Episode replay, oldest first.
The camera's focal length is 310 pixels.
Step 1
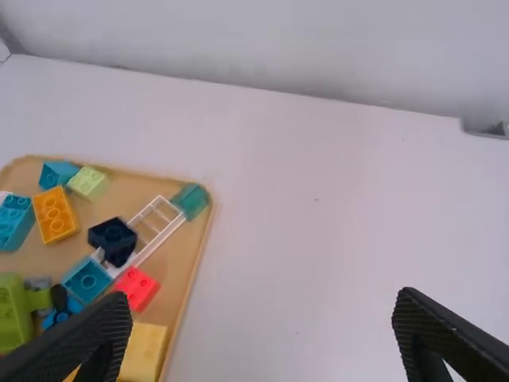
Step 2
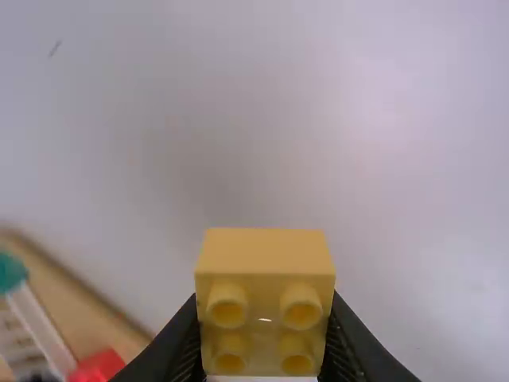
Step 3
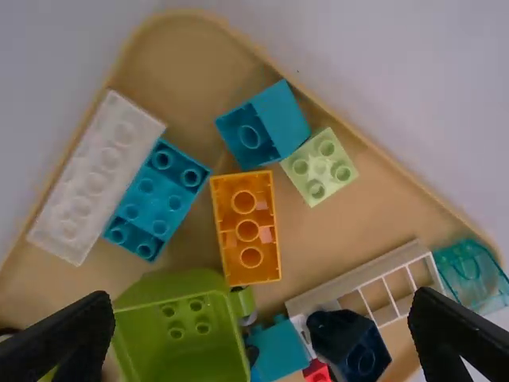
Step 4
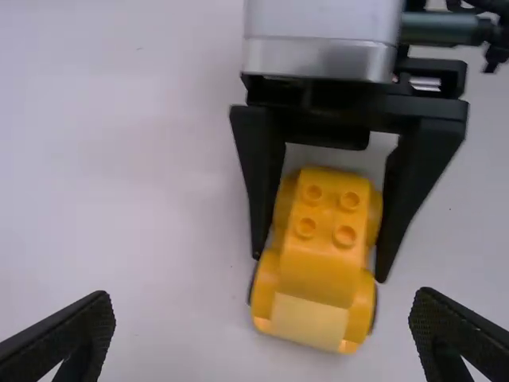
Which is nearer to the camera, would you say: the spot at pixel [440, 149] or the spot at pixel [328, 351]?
When the spot at pixel [440, 149] and the spot at pixel [328, 351] are compared by distance to the camera, the closer is the spot at pixel [440, 149].

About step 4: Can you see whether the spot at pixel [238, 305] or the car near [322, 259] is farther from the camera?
Between the car near [322, 259] and the spot at pixel [238, 305], the one that lies farther from the camera is the spot at pixel [238, 305].

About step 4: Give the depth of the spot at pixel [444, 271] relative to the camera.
The spot at pixel [444, 271] lies at roughly 18.0 centimeters from the camera.

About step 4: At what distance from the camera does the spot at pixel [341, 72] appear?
The camera's distance to the spot at pixel [341, 72] comes out to 11.4 centimeters.

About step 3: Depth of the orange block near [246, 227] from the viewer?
The z-distance from the camera to the orange block near [246, 227] is 17.4 centimeters.

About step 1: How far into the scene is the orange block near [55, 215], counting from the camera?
The orange block near [55, 215] sits 33.8 centimeters from the camera.

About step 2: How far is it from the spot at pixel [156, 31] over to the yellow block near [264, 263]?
distance from the spot at pixel [156, 31] to the yellow block near [264, 263] is roughly 13.7 centimeters

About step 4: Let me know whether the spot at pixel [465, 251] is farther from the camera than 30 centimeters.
No

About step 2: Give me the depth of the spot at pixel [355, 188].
The depth of the spot at pixel [355, 188] is 17.0 centimeters.

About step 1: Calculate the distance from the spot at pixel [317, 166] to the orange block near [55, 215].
The 3D distance between the spot at pixel [317, 166] and the orange block near [55, 215] comes to 31.2 centimeters.

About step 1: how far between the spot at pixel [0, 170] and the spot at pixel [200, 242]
Straight-line distance, the spot at pixel [0, 170] to the spot at pixel [200, 242]: 27.0 centimeters.

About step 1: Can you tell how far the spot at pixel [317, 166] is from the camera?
The spot at pixel [317, 166] lies at roughly 40.4 centimeters from the camera.

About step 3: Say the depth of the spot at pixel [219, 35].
The photo places the spot at pixel [219, 35] at a depth of 16.2 centimeters.

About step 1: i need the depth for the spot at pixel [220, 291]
The spot at pixel [220, 291] has a depth from the camera of 31.8 centimeters.

